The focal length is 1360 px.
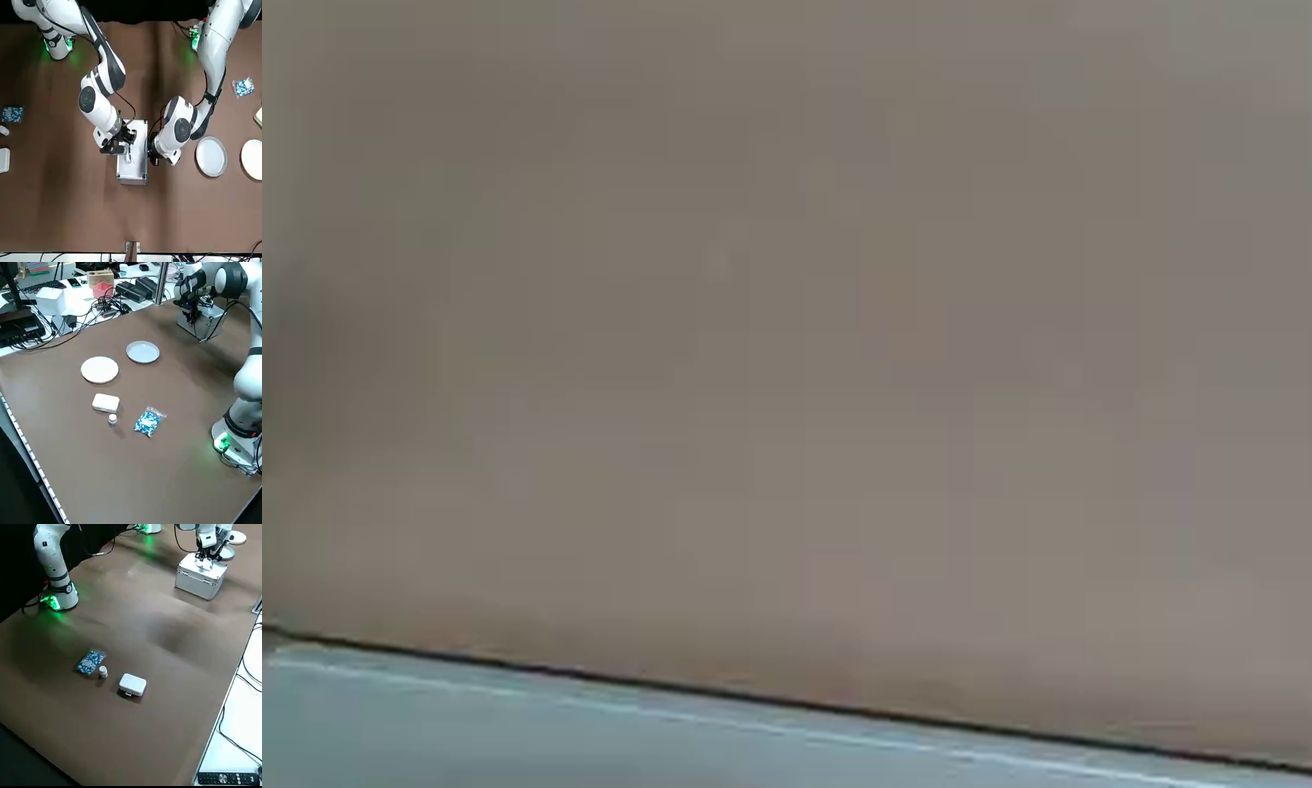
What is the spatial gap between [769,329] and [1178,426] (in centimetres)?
6.4

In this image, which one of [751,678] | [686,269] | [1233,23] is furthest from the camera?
[751,678]

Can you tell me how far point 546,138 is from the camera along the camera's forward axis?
20.4cm

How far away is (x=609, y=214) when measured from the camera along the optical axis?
0.678 feet

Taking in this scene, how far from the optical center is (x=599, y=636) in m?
0.232

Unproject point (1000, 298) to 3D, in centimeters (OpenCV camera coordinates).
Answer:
(3.2, -1.4, 20.1)

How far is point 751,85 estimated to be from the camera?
0.197 m

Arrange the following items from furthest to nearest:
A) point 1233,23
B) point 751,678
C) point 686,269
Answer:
point 751,678, point 686,269, point 1233,23

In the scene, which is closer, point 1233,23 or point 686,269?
point 1233,23

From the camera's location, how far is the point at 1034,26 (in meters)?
0.188

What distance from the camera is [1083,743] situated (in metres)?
0.225

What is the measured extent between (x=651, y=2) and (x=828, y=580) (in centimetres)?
9.3

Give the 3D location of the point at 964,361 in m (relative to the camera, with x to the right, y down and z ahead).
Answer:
(0.027, -0.005, 0.206)

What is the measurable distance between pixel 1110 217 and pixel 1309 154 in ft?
0.093

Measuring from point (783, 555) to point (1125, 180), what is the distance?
0.080 meters

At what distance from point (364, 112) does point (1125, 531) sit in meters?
0.131

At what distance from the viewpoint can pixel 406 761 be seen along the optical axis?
0.203 m

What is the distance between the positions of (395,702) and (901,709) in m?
0.083

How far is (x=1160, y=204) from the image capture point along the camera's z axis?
0.633 feet

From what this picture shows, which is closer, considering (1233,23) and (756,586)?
(1233,23)

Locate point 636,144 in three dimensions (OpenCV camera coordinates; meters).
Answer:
(-0.021, -0.036, 0.202)

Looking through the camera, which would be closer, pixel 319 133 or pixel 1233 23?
pixel 1233 23

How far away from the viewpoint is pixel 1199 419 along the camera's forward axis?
0.202m
